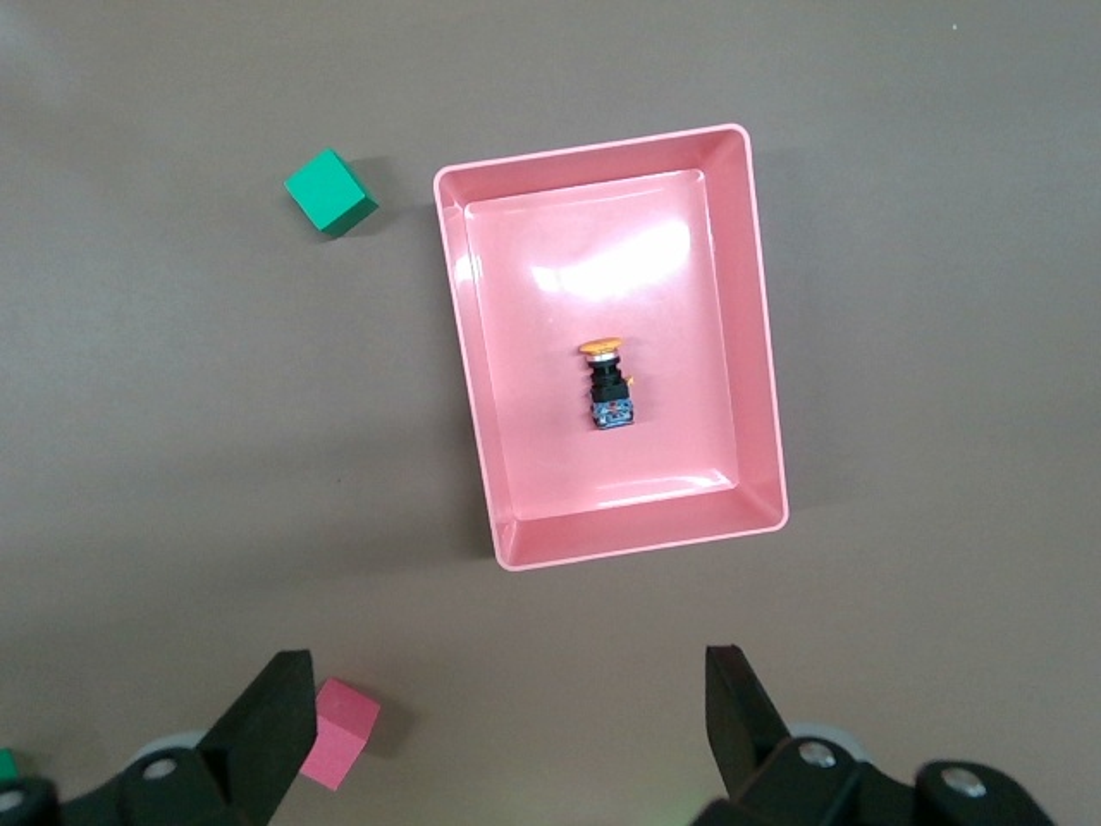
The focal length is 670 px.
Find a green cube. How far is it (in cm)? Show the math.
Location: (327, 188)
Edges: (306, 215), (355, 175)
Size in the image = √((355 - 306)² + (215 - 175)²) = 63 px
Physical size ≈ 5.3 cm
Distance = focal length · physical size / size in the image = 670 · 5.3 / 63 = 56.4 cm
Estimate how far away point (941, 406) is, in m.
0.626
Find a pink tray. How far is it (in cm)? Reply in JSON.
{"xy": [628, 240], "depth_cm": 60.0}
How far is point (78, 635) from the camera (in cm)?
64.9
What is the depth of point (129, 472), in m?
0.624
